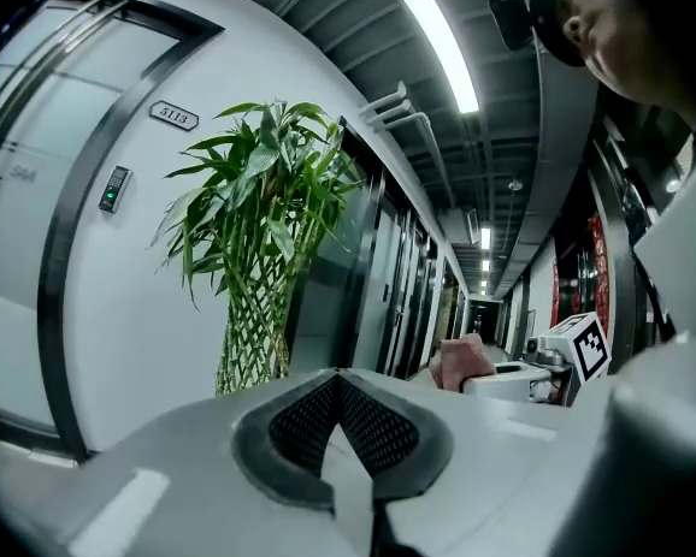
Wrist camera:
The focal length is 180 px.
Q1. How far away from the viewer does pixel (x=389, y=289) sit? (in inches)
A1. 83.7 in

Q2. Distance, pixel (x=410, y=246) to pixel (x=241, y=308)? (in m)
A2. 2.243 m

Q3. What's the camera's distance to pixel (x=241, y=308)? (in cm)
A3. 47.8 cm

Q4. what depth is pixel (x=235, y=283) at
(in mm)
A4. 473 mm

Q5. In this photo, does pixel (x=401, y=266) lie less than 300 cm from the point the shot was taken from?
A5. Yep

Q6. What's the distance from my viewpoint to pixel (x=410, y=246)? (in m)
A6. 2.342 m

